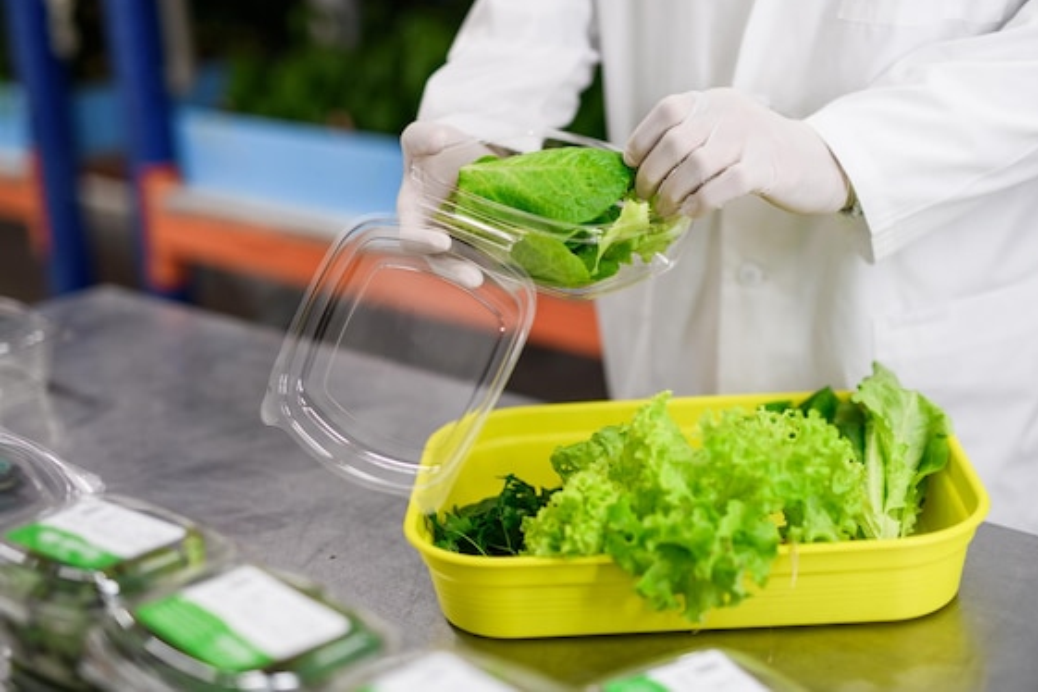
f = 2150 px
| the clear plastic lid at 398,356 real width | 0.5 ft |
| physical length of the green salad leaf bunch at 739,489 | 1.0 ft |
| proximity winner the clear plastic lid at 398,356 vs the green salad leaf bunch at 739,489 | the green salad leaf bunch |
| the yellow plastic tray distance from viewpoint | 4.4 ft |
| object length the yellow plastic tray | 1.1 ft |
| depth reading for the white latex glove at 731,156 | 4.8 ft |
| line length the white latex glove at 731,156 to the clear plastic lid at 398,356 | 1.0 ft |
